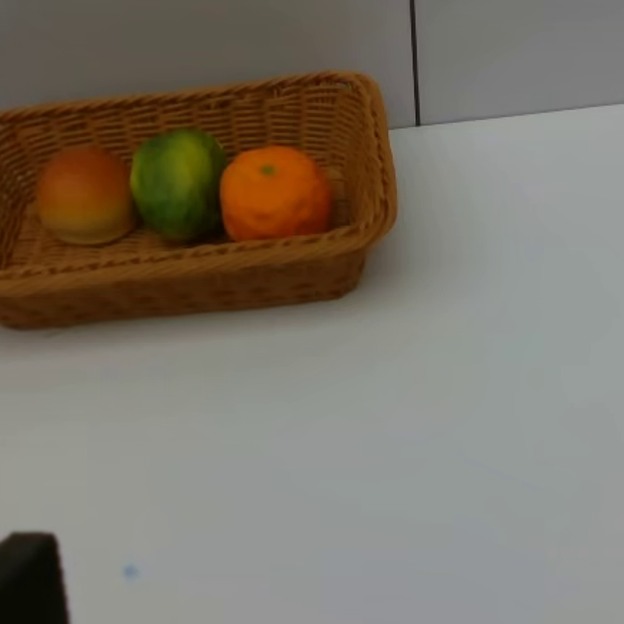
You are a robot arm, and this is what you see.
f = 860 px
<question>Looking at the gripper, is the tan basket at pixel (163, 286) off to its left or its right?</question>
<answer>Left.</answer>
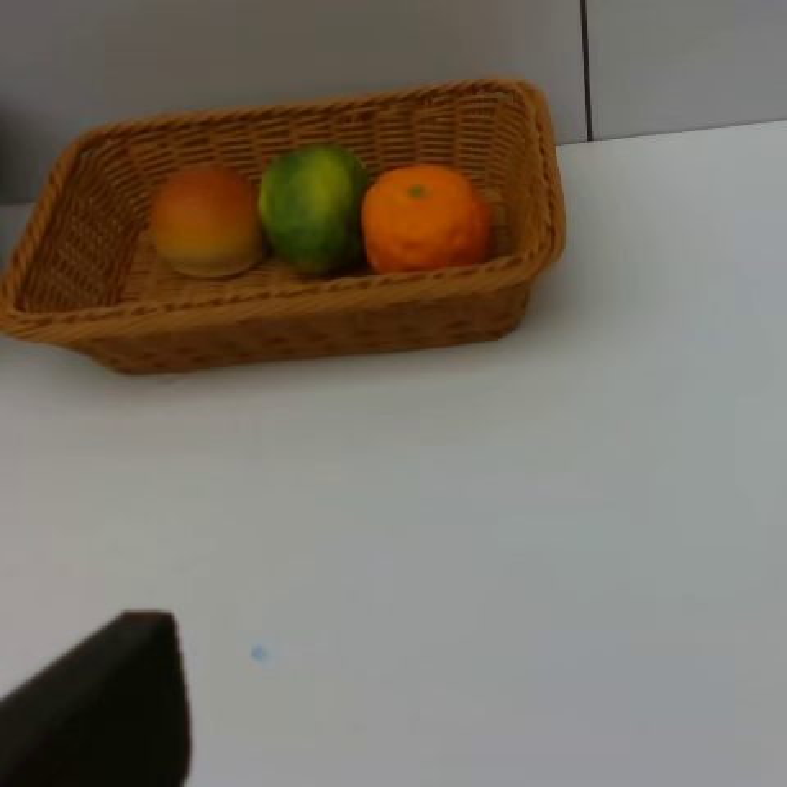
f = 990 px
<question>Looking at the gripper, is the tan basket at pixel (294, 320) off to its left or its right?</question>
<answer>Left.</answer>
